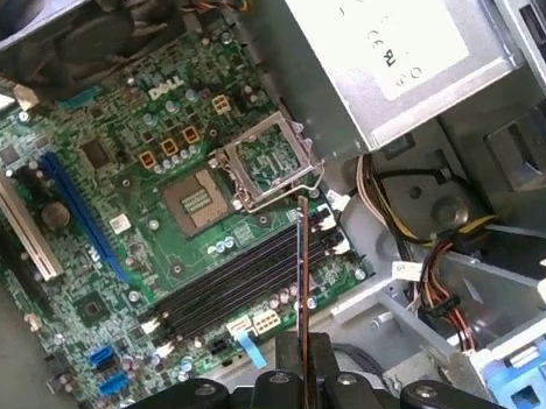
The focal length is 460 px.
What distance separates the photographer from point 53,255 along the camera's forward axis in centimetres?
33.9

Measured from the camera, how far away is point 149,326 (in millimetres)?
331

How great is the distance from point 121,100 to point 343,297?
0.227m

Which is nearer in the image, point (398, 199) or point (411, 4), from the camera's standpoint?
point (411, 4)

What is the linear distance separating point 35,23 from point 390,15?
0.509 ft

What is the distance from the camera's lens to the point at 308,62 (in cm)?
22.5

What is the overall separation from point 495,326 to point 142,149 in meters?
0.275

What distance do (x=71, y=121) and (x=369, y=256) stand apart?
0.817 feet

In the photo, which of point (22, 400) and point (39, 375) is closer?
point (22, 400)

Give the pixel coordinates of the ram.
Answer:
(301, 269)

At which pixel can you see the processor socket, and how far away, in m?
(260, 160), 0.348 m

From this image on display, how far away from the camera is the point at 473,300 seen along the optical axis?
1.019 ft

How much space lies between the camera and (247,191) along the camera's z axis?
34.4cm

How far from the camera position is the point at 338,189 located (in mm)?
362

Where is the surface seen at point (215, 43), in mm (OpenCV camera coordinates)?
(-43, -119, 344)

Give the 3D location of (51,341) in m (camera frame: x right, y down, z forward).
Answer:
(-0.169, 0.105, 0.346)

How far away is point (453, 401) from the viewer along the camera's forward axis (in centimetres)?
10.2

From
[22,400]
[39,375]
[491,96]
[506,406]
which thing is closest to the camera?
[506,406]

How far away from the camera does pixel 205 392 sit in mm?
108
